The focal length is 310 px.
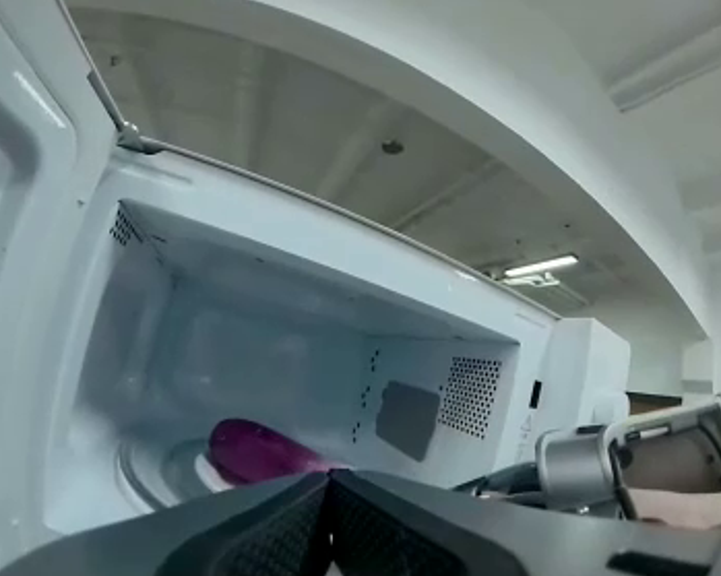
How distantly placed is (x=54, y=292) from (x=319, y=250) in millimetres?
126

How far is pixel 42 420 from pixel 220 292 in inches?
11.23

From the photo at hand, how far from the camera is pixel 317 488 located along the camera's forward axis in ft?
0.292

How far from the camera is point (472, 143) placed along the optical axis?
4.991 ft

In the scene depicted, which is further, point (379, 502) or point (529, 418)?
point (529, 418)

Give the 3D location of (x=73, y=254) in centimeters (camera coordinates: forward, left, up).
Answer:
(10.5, 12.6, 1.7)

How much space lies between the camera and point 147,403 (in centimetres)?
30.2

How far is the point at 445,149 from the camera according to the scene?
274.8 centimetres

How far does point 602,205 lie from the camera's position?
165.8 centimetres

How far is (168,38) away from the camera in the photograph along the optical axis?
1.914 metres

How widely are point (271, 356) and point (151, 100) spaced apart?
11.926 feet

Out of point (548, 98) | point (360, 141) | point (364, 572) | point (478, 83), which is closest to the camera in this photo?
point (364, 572)

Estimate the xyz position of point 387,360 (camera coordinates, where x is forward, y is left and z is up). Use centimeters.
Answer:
(39.3, -3.5, -9.2)

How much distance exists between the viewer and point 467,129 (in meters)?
1.428

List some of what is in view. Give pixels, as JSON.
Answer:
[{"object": "eggplant", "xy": [259, 451]}]

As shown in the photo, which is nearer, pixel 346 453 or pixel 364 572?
pixel 364 572

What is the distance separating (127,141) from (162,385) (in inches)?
12.28

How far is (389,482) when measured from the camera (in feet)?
0.303
